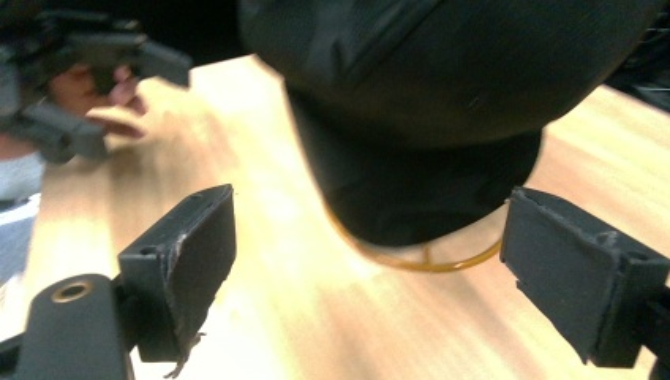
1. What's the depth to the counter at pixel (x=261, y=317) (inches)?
8.6 inches
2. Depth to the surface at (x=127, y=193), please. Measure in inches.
11.8 inches
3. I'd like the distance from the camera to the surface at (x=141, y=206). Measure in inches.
11.3 inches
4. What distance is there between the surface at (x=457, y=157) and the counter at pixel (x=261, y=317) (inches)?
6.3 inches
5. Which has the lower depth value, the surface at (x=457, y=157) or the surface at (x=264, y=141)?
the surface at (x=457, y=157)
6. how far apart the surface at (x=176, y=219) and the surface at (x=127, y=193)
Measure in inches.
10.5 inches
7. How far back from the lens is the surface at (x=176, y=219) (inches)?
3.0 inches
